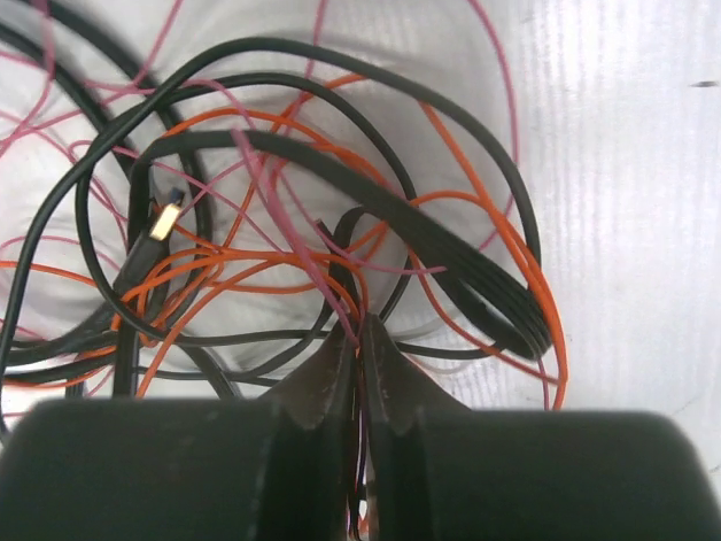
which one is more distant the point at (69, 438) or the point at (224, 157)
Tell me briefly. The point at (224, 157) is the more distant one.
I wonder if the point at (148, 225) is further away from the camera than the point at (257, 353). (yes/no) No.
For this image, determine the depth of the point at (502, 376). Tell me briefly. Maybe 16 centimetres.
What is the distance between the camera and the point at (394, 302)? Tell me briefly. It's 15 centimetres away.
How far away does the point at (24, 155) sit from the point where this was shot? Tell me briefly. Close to 16 centimetres.
